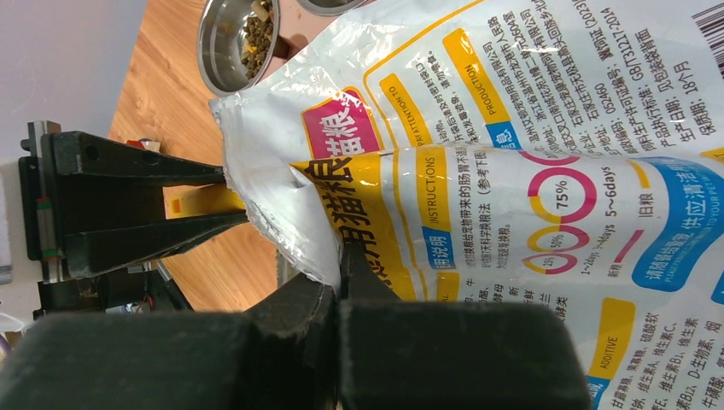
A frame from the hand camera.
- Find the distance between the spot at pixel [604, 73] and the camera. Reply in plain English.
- Estimated at 13.1 centimetres.
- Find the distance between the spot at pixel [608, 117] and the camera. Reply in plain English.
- Estimated at 13.3 centimetres.
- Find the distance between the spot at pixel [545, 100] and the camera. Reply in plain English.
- Estimated at 13.6 centimetres.
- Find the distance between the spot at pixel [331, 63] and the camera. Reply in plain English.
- Estimated at 15.6 centimetres.
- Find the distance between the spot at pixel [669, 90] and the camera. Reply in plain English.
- Estimated at 12.7 centimetres.
